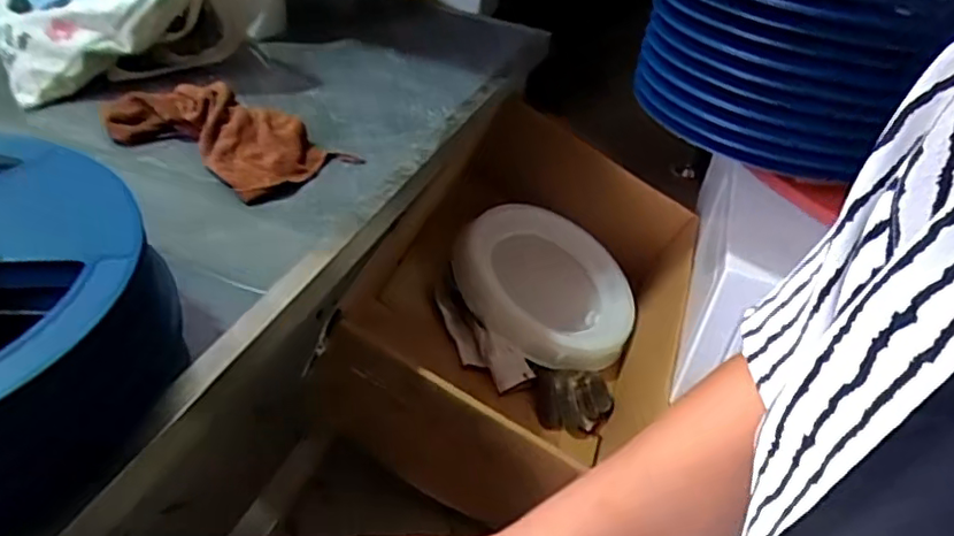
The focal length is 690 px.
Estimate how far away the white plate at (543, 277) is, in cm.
121.1
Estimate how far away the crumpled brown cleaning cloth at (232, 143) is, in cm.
79.2
